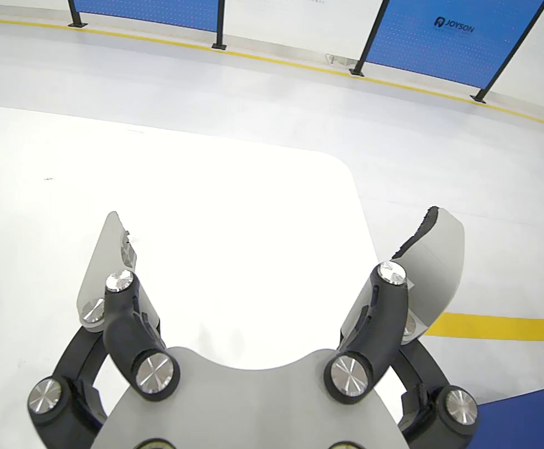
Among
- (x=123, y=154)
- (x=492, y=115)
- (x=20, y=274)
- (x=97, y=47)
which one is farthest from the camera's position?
(x=492, y=115)

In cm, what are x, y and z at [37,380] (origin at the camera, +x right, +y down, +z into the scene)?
(-18.9, 12.6, 20.7)

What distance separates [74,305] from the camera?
246mm

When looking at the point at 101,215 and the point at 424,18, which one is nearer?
the point at 101,215

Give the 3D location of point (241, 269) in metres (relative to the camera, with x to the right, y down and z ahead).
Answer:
(-0.042, 0.051, 0.300)

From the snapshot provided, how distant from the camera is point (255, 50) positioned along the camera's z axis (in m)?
2.458

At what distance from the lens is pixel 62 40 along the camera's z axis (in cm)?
191.8

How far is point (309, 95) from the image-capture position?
206.7 centimetres

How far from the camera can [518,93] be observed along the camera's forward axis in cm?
266.8

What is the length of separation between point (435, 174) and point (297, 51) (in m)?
1.812

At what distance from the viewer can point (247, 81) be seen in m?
2.031

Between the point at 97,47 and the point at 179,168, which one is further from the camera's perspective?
the point at 97,47

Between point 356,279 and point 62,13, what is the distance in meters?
3.361

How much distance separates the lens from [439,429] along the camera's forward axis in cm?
7.0

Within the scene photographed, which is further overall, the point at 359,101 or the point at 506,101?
the point at 506,101

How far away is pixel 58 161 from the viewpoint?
345 millimetres

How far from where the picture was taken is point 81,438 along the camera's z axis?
0.064 meters

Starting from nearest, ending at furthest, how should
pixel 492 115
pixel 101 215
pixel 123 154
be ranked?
pixel 101 215
pixel 123 154
pixel 492 115

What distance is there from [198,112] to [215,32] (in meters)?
1.289

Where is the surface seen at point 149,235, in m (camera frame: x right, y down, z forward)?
(-0.148, 0.015, 0.304)

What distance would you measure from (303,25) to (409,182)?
1788 mm

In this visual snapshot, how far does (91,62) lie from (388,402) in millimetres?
2532

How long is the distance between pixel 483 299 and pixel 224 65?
7.749ft
